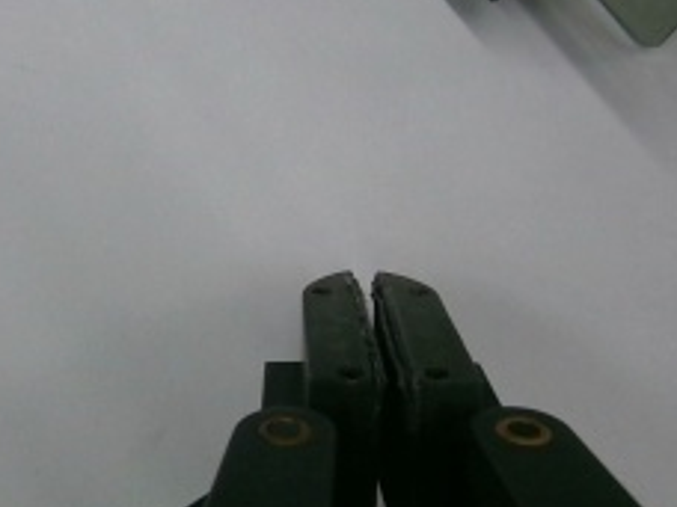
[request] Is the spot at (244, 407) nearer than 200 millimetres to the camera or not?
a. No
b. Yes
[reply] b.
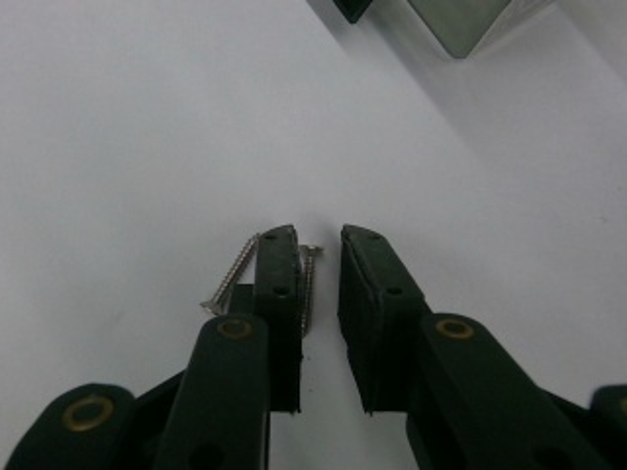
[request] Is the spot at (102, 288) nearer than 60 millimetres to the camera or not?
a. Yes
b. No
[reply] b.
